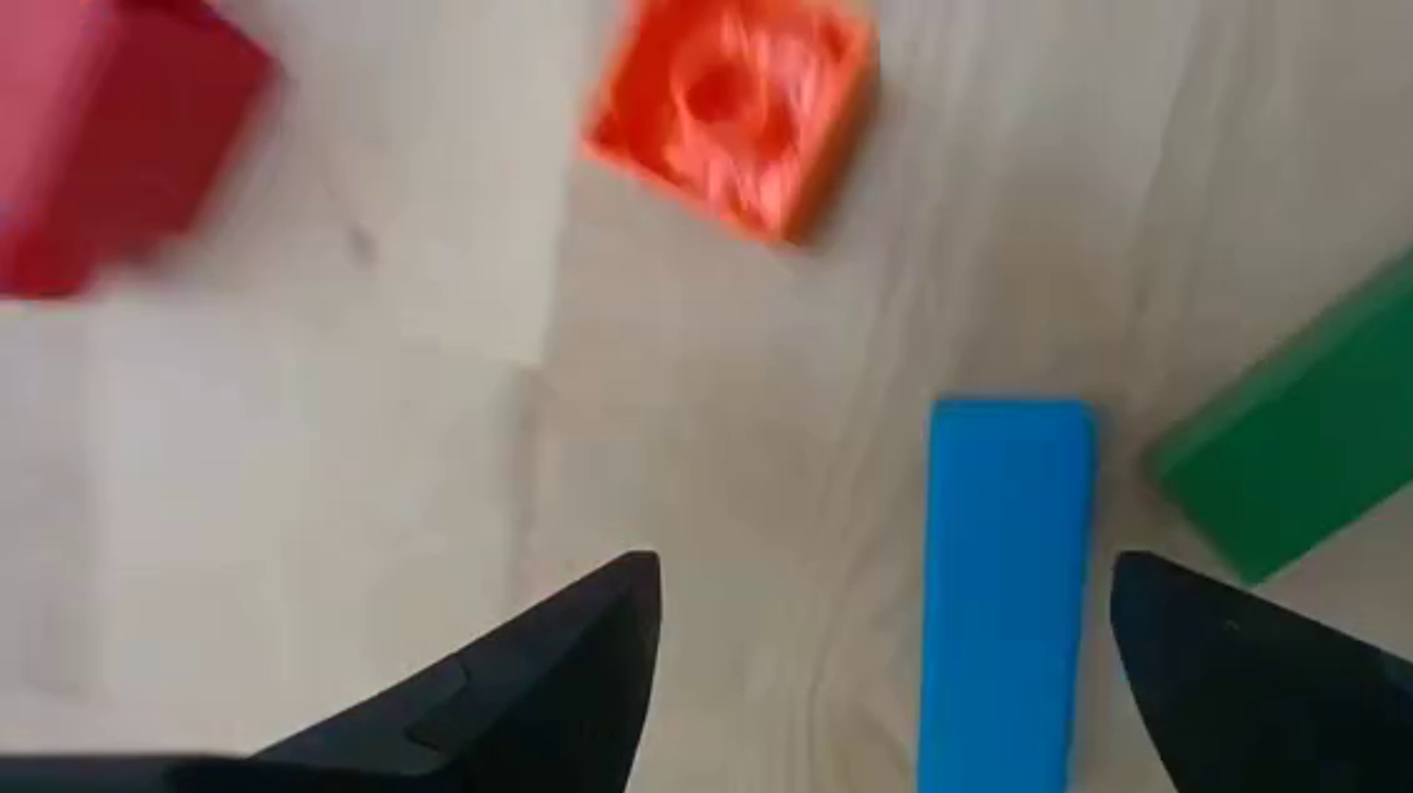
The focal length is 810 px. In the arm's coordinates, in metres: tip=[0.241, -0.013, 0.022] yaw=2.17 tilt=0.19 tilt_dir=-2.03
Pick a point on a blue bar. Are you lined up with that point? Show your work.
Blue bar: pixel (1006, 614)
Spot straight below the gripper: (884, 530)
Offset right in the picture ≈ 0.019 m
Offset up in the picture ≈ -0.008 m
Picture right, in the arm's axes = (cos(yaw), sin(yaw)) = (cos(2.17), sin(2.17)) = (-0.564, 0.826)
Picture up, in the arm's axes = (-sin(yaw), cos(yaw)) = (-0.826, -0.564)
Move = offset right · picture right + offset up · picture up = 0.019 · (-0.564, 0.826) + (-0.008) · (-0.826, -0.564) = (-0.004, 0.020) m
Target = tip + move = (0.241, -0.013) + (-0.004, 0.020) = (0.237, 0.007) m
Length of the move = √((-0.004)² + 0.020²) = 0.02040 m
Lined up (within 0.02 m)? 0.02040 ≥ 0.02, so no
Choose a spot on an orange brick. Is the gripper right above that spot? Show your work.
Orange brick: pixel (729, 101)
Spot straight below the gripper: (884, 530)
Offset right in the picture ≈ -0.022 m
Offset up in the picture ≈ 0.067 m
Picture right, in the arm's axes = (cos(yaw), sin(yaw)) = (cos(2.17), sin(2.17)) = (-0.564, 0.826)
Picture up, in the arm's axes = (-sin(yaw), cos(yaw)) = (-0.826, -0.564)
Move = offset right · picture right + offset up · picture up = -0.022 · (-0.564, 0.826) + 0.067 · (-0.826, -0.564) = (-0.043, -0.056) m
Target = tip + move = (0.241, -0.013) + (-0.043, -0.056) = (0.198, -0.069) m
Length of the move = √((-0.043)² + (-0.056)²) = 0.071 m
Lined up (within 0.02 m)? 0.071 ≥ 0.02, so no
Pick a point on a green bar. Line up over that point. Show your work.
Green bar: pixel (1376, 376)
Spot straight below the gripper: (884, 530)
Offset right in the picture ≈ 0.070 m
Offset up in the picture ≈ 0.030 m
Picture right, in the arm's axes = (cos(yaw), sin(yaw)) = (cos(2.17), sin(2.17)) = (-0.564, 0.826)
Picture up, in the arm's axes = (-sin(yaw), cos(yaw)) = (-0.826, -0.564)
Move = offset right · picture right + offset up · picture up = 0.070 · (-0.564, 0.826) + 0.030 · (-0.826, -0.564) = (-0.064, 0.041) m
Target = tip + move = (0.241, -0.013) + (-0.064, 0.041) = (0.177, 0.028) m
Length of the move = √((-0.064)² + 0.041²) = 0.076 m
Lined up before moving (within 0.02 m)? 0.076 ≥ 0.02, so no
